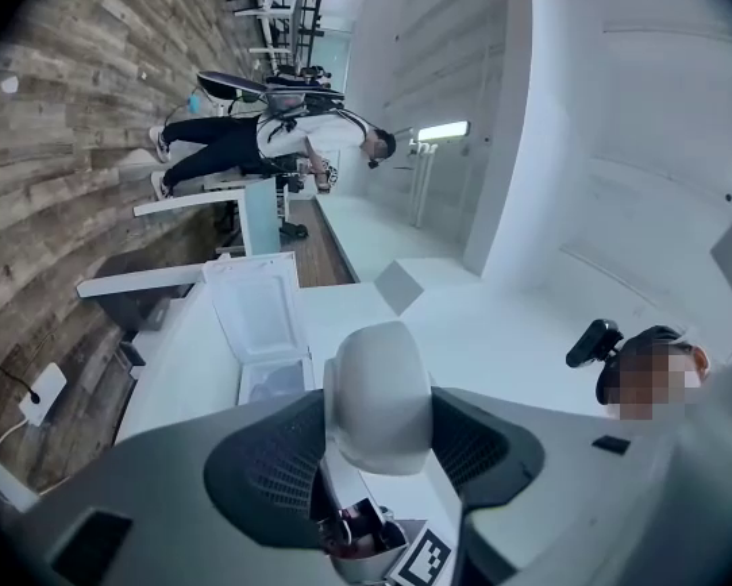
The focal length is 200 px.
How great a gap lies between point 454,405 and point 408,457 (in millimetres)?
47

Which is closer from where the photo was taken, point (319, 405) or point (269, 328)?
point (319, 405)

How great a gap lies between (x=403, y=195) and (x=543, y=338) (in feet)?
10.877

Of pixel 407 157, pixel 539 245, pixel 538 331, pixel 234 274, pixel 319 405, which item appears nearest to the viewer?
pixel 319 405

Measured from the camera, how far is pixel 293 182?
4025 millimetres

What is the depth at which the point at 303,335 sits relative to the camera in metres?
0.625

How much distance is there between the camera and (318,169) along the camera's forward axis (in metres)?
1.096

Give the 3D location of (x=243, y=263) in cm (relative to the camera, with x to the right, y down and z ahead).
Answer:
(-30.7, -7.1, 47.2)

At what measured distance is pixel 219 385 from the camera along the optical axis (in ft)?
1.484

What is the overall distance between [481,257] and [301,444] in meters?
1.390

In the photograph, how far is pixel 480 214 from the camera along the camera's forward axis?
3.750ft

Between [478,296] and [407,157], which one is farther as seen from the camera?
[407,157]

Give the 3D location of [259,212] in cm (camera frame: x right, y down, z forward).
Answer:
(-70.4, -52.2, 121.8)

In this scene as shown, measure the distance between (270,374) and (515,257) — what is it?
1.587m

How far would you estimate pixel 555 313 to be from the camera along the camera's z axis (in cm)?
117.0

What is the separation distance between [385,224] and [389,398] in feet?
9.716

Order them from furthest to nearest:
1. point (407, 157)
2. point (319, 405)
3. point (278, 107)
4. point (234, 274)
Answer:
point (407, 157) > point (278, 107) > point (234, 274) > point (319, 405)

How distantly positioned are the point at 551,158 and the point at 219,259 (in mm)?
1795

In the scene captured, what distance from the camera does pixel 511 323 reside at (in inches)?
42.42

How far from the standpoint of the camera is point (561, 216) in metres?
1.141

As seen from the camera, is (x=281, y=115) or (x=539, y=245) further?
(x=539, y=245)

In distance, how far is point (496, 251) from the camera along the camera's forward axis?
114.0 centimetres

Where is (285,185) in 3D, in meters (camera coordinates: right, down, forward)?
(-1.608, -2.096, 3.615)
